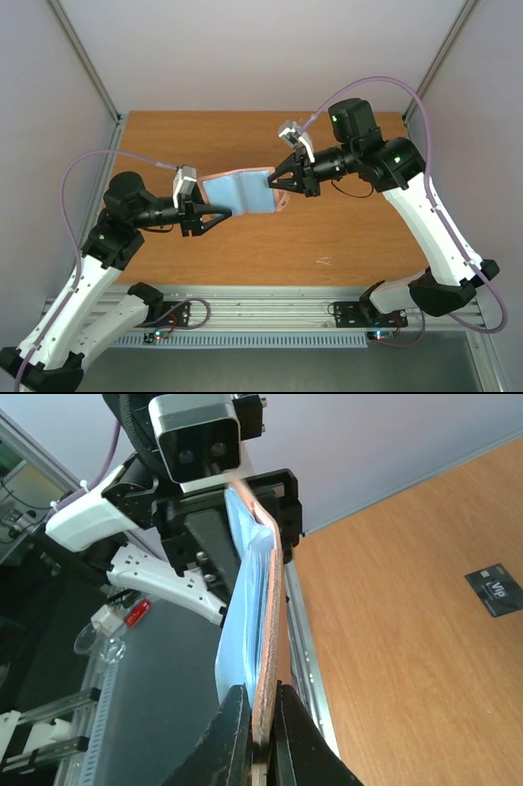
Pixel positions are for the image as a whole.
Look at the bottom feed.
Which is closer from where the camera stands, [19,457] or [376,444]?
[376,444]

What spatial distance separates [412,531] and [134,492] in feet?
1.690

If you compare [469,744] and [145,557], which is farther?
[145,557]

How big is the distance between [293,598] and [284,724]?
0.596m

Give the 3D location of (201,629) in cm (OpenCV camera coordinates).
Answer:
(-13.3, 9.5, 73.9)

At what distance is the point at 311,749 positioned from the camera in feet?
0.193

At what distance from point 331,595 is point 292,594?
3.41 inches

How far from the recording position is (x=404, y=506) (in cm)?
65.6

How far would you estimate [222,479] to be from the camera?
21.0 cm

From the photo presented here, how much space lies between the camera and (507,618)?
44.7 centimetres

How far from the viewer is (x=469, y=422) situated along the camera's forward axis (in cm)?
64.9

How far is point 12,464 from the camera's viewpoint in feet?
2.366

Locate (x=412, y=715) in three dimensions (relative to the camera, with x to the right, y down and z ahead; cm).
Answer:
(21.0, 17.6, 43.8)

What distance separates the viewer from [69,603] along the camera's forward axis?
298.9 cm

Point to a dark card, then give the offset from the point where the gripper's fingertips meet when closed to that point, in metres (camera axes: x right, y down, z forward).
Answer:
(494,589), offset (0.353, -0.031, 0.381)

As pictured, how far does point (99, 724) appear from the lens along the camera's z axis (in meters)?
0.721

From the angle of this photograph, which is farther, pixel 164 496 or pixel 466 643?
pixel 466 643

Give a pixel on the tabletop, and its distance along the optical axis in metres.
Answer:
(409,640), 0.498 metres

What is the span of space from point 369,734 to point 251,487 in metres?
0.394
